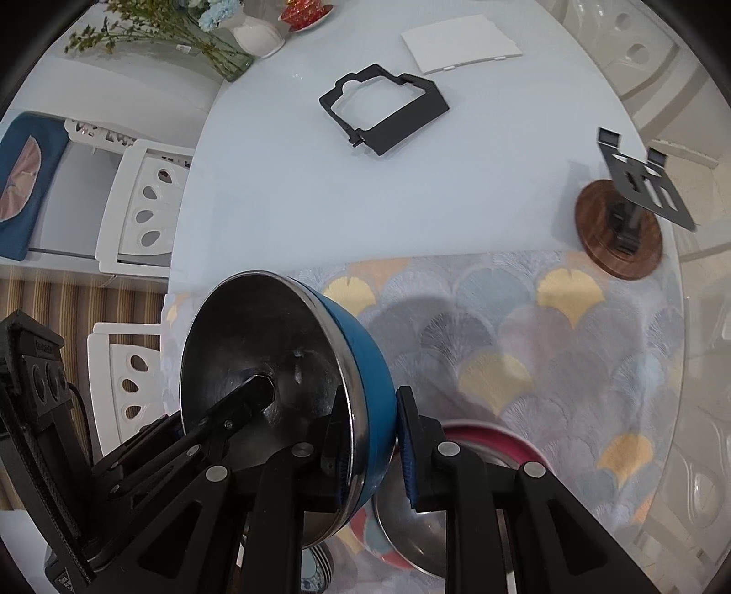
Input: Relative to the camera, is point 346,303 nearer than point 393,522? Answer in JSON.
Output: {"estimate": false}
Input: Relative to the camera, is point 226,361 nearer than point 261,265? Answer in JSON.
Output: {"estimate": true}
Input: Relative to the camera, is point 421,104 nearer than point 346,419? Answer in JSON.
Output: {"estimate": false}
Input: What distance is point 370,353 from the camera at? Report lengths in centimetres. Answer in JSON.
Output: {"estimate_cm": 10.4}
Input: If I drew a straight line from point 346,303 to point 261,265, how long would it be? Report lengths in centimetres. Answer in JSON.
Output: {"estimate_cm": 14.1}
